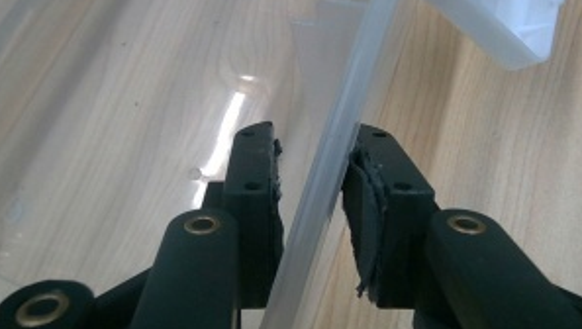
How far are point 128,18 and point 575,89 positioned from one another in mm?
224

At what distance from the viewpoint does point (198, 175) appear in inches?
7.54

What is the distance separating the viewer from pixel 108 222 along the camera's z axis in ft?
0.617

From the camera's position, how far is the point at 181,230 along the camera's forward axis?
0.075m

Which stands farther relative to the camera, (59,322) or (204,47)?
(204,47)

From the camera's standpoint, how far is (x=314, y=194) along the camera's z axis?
9.3 cm

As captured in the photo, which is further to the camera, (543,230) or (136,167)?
(136,167)

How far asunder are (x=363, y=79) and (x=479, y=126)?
0.355ft

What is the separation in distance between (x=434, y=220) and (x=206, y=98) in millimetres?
152

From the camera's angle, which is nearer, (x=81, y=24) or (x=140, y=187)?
(x=140, y=187)

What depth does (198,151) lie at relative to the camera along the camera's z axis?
7.73 inches

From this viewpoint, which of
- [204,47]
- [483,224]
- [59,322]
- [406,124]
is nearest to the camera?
[59,322]

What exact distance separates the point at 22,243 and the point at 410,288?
0.591 ft

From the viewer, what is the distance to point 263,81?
20.7cm

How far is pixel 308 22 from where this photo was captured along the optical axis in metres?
0.218

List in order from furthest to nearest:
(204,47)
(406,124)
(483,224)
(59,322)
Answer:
(204,47)
(406,124)
(483,224)
(59,322)

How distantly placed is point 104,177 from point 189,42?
0.270 ft

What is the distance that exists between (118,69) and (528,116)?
19.8 centimetres

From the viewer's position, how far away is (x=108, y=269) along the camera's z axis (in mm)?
180

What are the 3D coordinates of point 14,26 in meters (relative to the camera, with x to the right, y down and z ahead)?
(-0.164, -0.082, 0.246)

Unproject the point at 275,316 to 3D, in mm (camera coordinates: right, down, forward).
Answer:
(-3, 32, 90)

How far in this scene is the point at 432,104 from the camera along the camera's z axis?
0.624 ft

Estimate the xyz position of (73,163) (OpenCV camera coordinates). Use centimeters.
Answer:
(-10.5, 0.0, 20.3)
